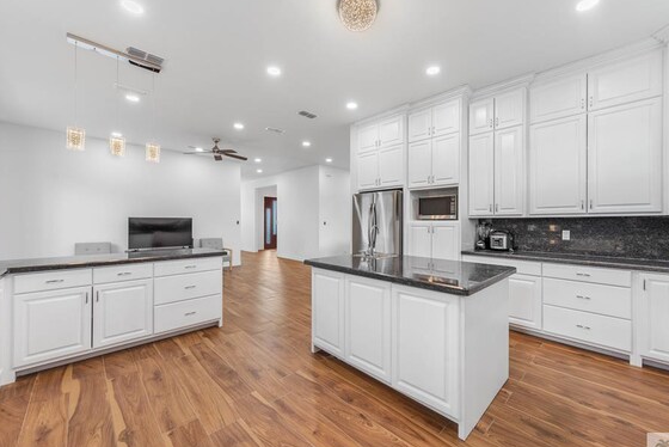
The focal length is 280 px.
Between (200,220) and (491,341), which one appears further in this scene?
(200,220)

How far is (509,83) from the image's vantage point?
3.03m

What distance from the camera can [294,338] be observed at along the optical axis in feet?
10.2

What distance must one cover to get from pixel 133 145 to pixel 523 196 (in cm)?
711

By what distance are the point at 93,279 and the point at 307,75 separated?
111 inches

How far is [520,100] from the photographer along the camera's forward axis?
9.87ft

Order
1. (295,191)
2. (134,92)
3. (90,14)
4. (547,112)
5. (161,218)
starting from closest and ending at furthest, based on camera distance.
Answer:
(90,14) < (547,112) < (134,92) < (161,218) < (295,191)

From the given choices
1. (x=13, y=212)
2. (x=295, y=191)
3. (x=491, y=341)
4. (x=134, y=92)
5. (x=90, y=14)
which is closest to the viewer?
(x=491, y=341)

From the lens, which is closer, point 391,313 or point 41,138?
point 391,313

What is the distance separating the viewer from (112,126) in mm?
5018

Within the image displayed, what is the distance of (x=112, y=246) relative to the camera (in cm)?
603

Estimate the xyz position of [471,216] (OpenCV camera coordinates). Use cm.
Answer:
(172, -8, 341)

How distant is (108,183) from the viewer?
596cm

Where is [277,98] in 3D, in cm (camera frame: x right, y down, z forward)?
(-70, -160, 368)

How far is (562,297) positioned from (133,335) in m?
4.18

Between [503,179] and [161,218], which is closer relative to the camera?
[503,179]

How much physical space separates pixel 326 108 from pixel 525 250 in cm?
316

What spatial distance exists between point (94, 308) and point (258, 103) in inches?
113

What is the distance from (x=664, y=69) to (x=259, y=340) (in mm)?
4544

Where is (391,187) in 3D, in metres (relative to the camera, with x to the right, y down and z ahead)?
(0.84, -0.52, 4.01)

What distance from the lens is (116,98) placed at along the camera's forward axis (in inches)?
150

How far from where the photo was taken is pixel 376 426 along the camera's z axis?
68.8 inches

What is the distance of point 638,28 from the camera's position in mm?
2131
